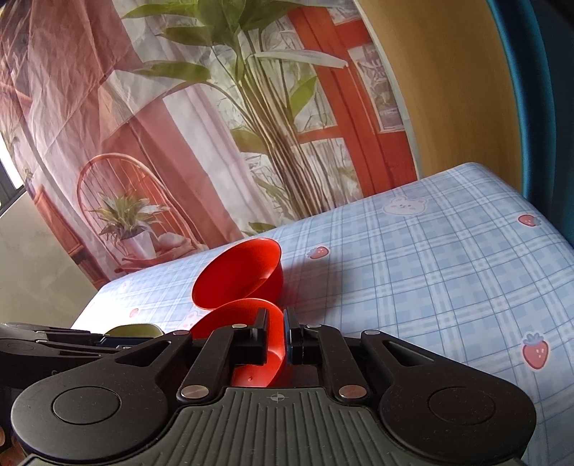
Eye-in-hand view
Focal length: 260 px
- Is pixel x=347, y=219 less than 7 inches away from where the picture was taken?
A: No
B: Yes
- A
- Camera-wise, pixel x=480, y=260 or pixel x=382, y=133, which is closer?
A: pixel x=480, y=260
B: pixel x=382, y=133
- A
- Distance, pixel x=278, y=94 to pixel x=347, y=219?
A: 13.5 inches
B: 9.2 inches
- B
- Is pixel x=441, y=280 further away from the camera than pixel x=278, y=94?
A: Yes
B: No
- B
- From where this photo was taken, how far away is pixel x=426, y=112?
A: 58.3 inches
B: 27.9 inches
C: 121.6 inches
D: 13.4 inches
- D
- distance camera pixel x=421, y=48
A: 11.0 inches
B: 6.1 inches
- A
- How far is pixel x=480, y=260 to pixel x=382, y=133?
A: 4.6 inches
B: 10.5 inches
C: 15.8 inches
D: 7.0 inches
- B
